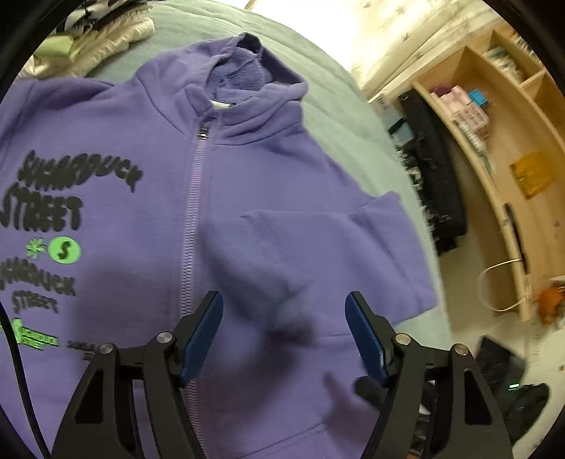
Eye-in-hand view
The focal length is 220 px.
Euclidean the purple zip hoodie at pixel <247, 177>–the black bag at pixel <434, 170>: 88.6 centimetres
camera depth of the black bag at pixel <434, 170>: 71.6 centimetres
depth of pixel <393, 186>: 44.3 centimetres
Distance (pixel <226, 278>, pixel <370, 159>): 41.4 centimetres
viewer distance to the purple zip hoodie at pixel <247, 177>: 19.9 centimetres
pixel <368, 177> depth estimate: 38.1 centimetres
